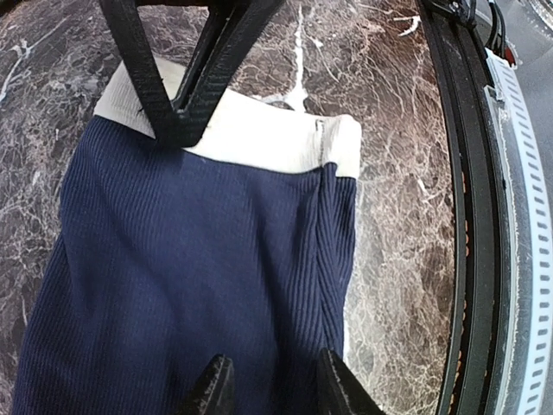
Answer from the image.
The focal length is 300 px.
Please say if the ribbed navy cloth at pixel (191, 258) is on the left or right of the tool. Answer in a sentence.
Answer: The side of the gripper that the ribbed navy cloth is on is the left.
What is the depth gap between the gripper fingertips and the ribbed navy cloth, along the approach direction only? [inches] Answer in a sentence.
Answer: The along-axis distance from the fingertips to the ribbed navy cloth works out to 1.7in.
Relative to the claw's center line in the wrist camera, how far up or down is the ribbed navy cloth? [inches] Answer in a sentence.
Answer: In end-effector coordinates, the vertical delta from the gripper's pointing axis to the ribbed navy cloth is 0.6in up.
